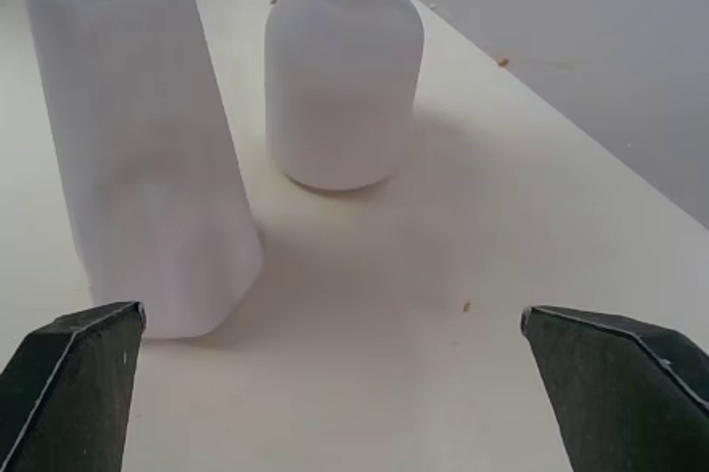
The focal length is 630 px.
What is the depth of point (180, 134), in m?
0.193
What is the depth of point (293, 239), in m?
0.296
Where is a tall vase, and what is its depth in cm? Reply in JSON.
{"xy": [164, 229], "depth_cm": 21.7}
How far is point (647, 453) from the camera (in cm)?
7.2
